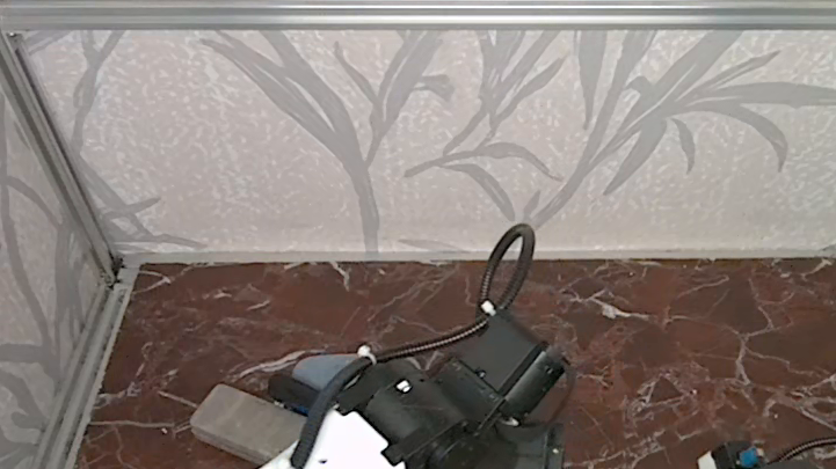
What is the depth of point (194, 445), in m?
1.038
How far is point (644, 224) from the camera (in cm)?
124.1
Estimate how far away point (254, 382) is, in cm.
110.4
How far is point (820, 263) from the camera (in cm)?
124.8
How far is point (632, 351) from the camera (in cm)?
114.0
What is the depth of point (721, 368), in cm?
112.2
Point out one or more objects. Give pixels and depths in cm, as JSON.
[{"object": "blue grey oval case", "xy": [318, 371], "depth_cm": 107.5}, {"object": "grey rectangular sponge block", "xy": [246, 424], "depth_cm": 102.3}, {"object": "blue stapler", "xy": [293, 393], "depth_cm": 104.6}]
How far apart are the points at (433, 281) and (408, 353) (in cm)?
62.6
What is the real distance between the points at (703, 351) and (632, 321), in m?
0.104
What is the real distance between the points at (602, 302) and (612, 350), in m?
0.084
